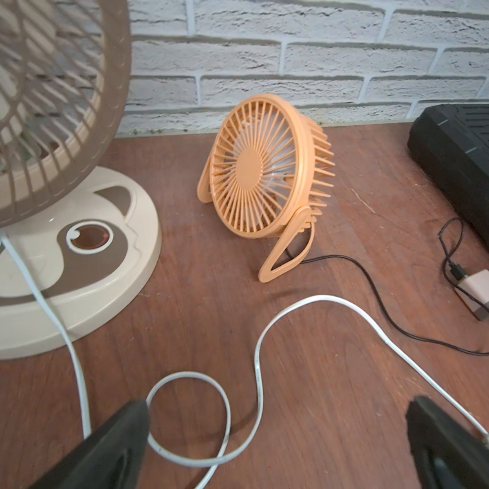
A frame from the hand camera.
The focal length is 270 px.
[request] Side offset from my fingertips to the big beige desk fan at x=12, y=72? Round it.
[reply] 15 cm to the left or so.
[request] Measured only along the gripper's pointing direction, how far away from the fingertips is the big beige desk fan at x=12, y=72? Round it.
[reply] Roughly 12 cm.
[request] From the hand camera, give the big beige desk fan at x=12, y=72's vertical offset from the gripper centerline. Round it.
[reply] Moving 10 cm up aligns it.
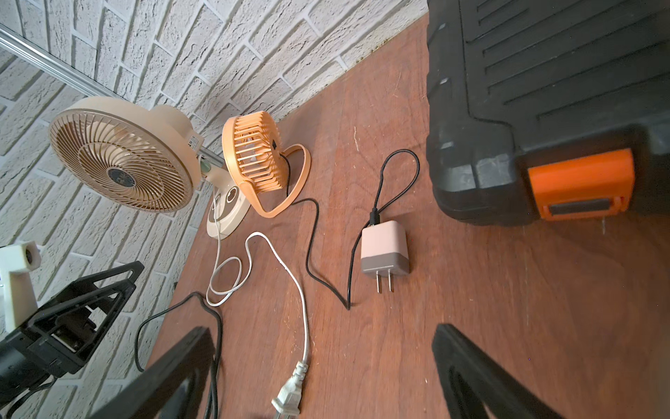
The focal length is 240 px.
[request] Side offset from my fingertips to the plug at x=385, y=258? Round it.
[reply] 5 cm to the right or so.
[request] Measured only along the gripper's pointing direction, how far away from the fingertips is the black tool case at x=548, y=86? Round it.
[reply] Roughly 8 cm.
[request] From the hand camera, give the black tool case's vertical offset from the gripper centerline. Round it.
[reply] Moving 9 cm up aligns it.
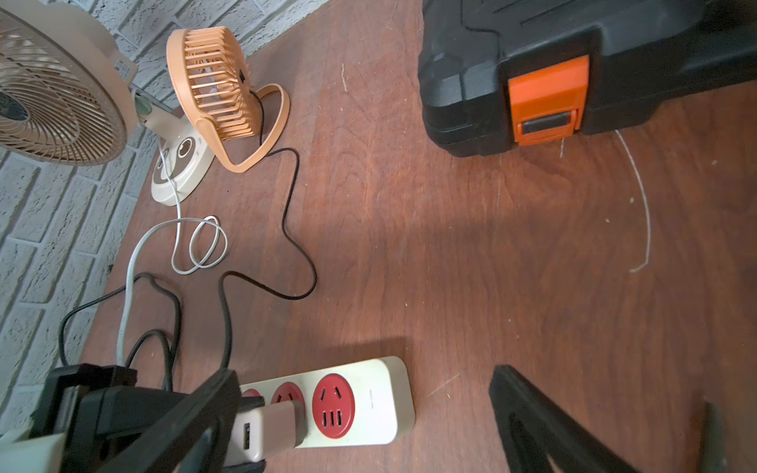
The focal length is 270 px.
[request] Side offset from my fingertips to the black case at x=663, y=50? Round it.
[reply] 13 cm to the right or so.
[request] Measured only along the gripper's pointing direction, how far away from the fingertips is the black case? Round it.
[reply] Roughly 8 cm.
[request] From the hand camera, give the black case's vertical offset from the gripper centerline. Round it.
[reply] Moving 10 cm up aligns it.
